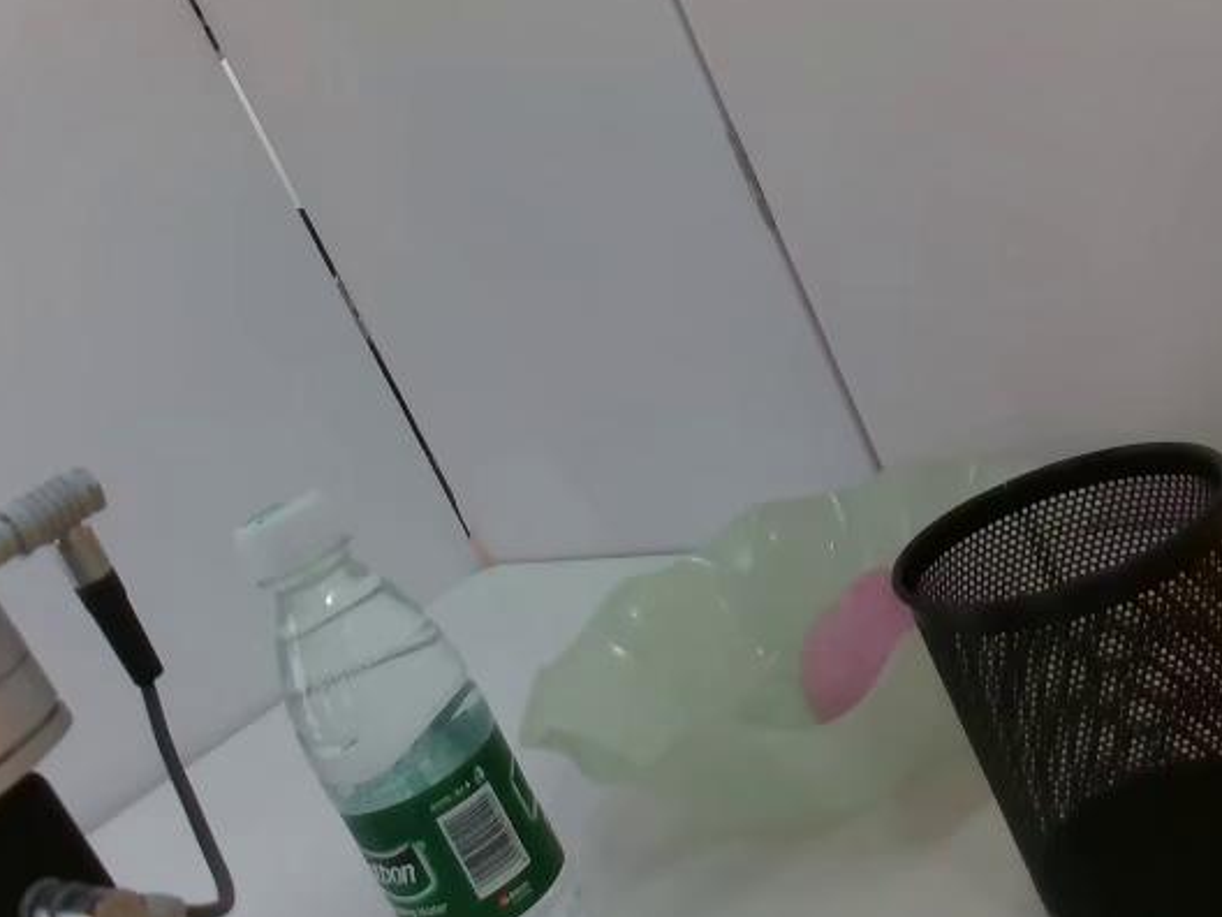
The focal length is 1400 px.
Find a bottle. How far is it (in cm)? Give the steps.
Pixel: (417, 767)
Endpoints: (328, 790), (486, 704)
Size in pixels = sqrt((486 - 328)^2 + (790 - 704)^2) = 180 px
True size: about 5.7 cm
Depth = focal length * true size / size in pixels = 1400 * 5.7 / 180 = 44.3 cm
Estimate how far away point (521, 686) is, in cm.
73.9
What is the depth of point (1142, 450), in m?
0.363
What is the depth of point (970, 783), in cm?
45.6
